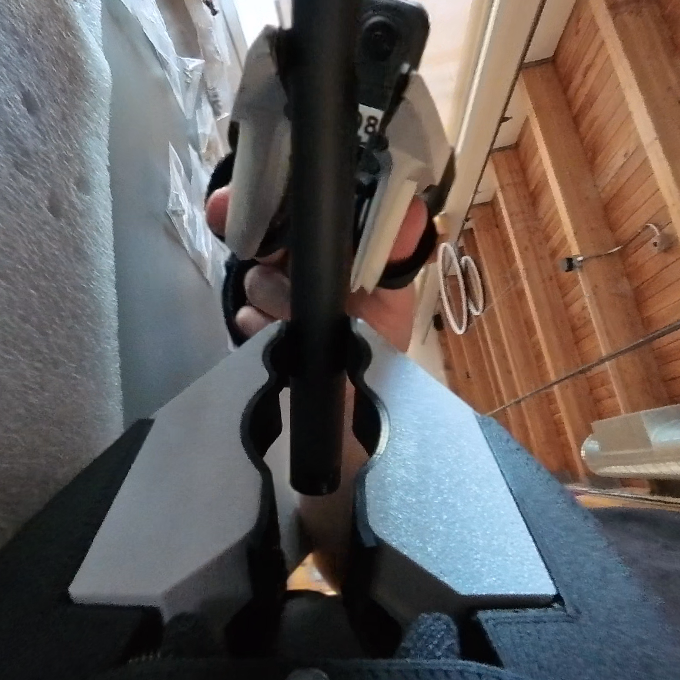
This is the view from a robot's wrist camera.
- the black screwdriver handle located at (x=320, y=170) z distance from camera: 0.12 metres
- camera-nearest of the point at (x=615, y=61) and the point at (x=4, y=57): The point at (x=4, y=57)
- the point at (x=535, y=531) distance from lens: 0.07 metres
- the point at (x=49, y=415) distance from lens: 0.10 metres
